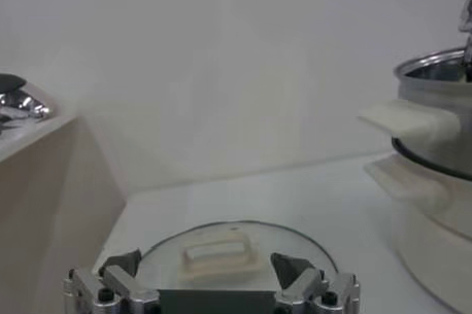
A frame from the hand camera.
the handle at column 412, row 188 tip-to-tip length: 8 cm.
the handle at column 412, row 188 observed depth: 29 cm.
